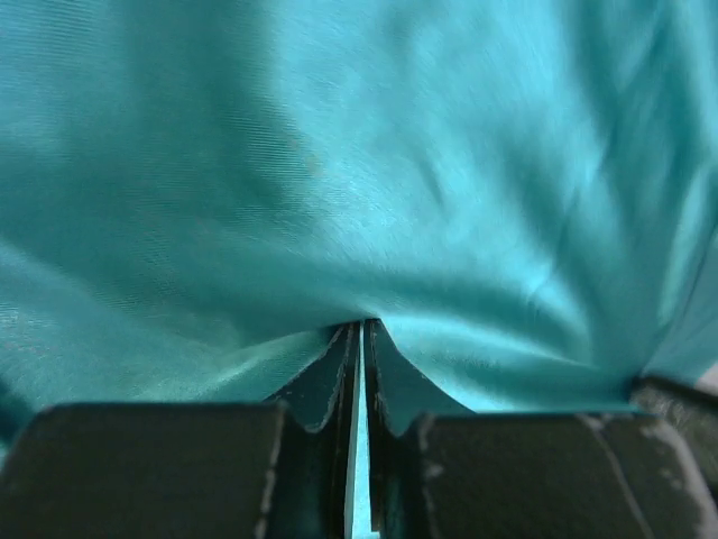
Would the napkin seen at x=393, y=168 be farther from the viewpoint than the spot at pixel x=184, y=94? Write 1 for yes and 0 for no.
1
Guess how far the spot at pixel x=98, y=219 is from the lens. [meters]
Around 0.100 m.
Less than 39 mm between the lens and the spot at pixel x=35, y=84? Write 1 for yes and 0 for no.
0
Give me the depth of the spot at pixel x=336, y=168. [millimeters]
Around 115 mm.
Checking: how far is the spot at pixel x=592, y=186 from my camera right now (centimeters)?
Around 16.5 cm.
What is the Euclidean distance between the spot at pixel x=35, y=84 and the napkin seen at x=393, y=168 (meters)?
Around 0.082 m.
